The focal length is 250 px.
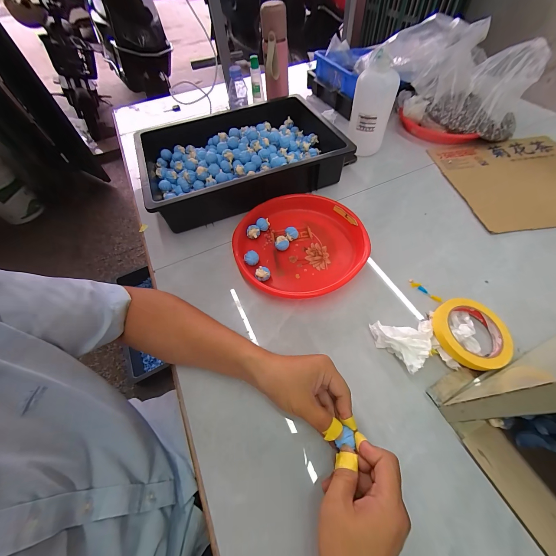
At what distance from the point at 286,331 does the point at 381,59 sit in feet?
1.955

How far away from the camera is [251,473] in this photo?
0.305 meters

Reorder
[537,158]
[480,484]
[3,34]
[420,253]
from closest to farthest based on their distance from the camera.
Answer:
[480,484] < [420,253] < [537,158] < [3,34]

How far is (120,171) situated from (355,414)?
2.260 m

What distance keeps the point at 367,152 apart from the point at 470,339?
20.18 inches

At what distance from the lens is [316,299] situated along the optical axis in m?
0.432

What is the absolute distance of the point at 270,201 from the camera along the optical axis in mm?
537

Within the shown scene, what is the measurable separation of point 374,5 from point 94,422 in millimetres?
3002

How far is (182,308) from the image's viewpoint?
36.4 centimetres

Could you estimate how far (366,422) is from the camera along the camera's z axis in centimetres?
32.9

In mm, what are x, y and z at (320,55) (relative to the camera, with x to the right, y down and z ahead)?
(131, -692, 763)

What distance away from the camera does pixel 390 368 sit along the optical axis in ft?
1.205

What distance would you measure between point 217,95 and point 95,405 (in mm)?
1185

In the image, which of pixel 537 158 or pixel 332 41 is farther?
pixel 332 41

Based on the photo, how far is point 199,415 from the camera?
336 mm

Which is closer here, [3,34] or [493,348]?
[493,348]

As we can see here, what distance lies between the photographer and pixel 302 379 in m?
0.295

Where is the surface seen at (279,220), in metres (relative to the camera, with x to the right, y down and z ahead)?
(0.004, -0.129, 0.548)

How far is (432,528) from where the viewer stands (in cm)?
26.8

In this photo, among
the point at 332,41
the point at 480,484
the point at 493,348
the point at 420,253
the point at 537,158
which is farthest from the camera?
the point at 332,41

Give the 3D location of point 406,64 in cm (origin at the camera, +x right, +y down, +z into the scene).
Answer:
(34.8, -57.7, 66.5)

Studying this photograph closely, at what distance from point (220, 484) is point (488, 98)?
976mm

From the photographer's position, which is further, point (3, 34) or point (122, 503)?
point (3, 34)
